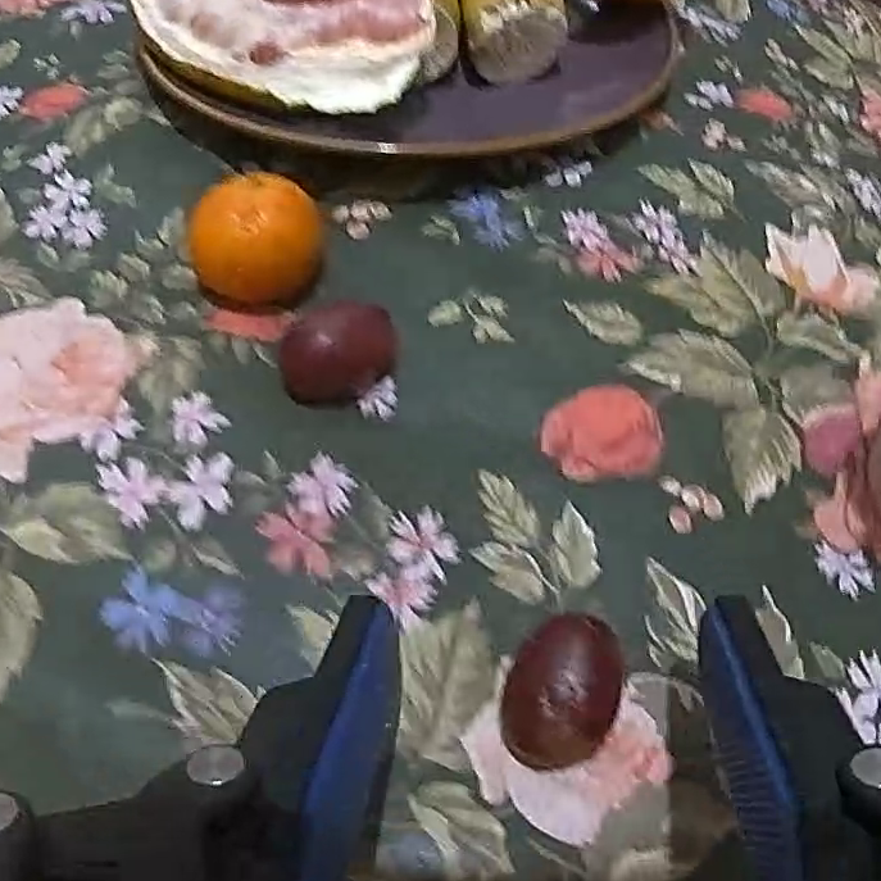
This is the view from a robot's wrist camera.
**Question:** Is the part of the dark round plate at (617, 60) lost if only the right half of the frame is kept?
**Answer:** no

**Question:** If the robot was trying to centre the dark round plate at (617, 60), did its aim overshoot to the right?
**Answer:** no

